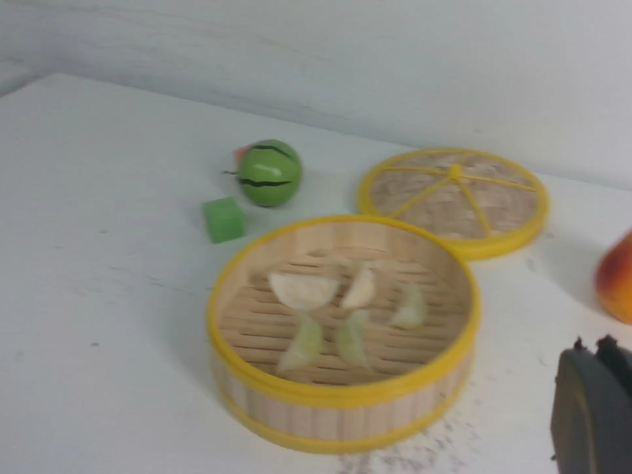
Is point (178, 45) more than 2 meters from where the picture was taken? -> no
